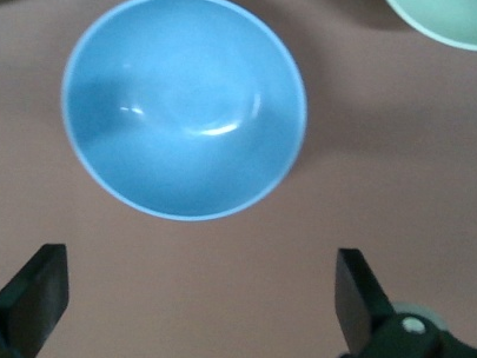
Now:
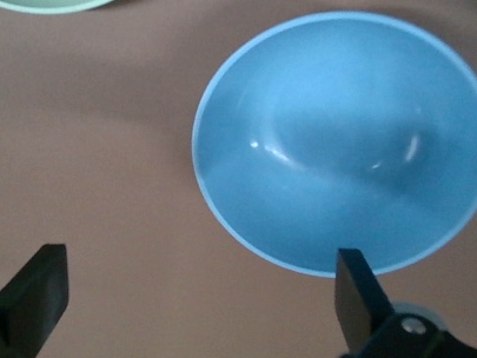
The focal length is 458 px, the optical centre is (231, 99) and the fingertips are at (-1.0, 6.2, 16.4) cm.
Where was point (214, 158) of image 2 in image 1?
[91, 129]
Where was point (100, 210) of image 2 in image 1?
[10, 191]
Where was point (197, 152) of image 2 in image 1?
[68, 121]
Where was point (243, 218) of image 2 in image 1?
[125, 182]
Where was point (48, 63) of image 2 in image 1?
out of view
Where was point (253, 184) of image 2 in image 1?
[129, 150]
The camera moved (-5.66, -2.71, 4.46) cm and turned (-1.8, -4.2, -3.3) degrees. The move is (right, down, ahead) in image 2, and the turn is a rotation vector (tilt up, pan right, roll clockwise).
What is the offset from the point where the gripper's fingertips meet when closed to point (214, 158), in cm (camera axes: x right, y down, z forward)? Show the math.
In image 1: (91, 129)
Lens distortion: small
Without the rotation = (91, 129) rotated by (1.8, 4.2, 3.3) degrees = (126, 107)
Disparity in x = 126 - 214 = -88 px
Pixels from centre = 126 - 231 = -105 px
Depth = (focal length × move right - pixels from centre × move ahead) / disparity = (458 × (-5.66) - (-105) × 4.46) / (-88) = (-2592.28 - (-468.3)) / (-88) = -2123.98 / (-88) = 24.1 cm
Right of the camera = (x - centre x) × depth / focal length = (214 - 231) × 24.1 / 458 = -0.9 cm
Down from the camera = (y - centre y) × depth / focal length = (158 - 99) × 24.1 / 458 = 3.1 cm
Offset = (right, down, depth) - fingertips = (-0.9, 3.1, 24.1) - (-1.0, 6.2, 16.4) = (0.1, -3.1, 7.7) cm
If I closed now, would that point be between the fingertips? no
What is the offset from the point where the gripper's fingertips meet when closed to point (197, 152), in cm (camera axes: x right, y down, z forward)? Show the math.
In image 1: (68, 121)
Lens distortion: small
Without the rotation = (68, 121) rotated by (1.8, 4.2, 3.3) degrees = (104, 98)
Disparity in x = 104 - 197 = -93 px
Pixels from centre = 104 - 231 = -127 px
Depth = (focal length × move right - pixels from centre × move ahead) / disparity = (458 × (-5.66) - (-127) × 4.46) / (-93) = (-2592.28 - (-566.42)) / (-93) = -2025.86 / (-93) = 21.8 cm
Right of the camera = (x - centre x) × depth / focal length = (197 - 231) × 21.8 / 458 = -1.6 cm
Down from the camera = (y - centre y) × depth / focal length = (152 - 99) × 21.8 / 458 = 2.5 cm
Offset = (right, down, depth) - fingertips = (-1.6, 2.5, 21.8) - (-1.0, 6.2, 16.4) = (-0.6, -3.7, 5.4) cm
If I closed now, would that point be between the fingertips? no
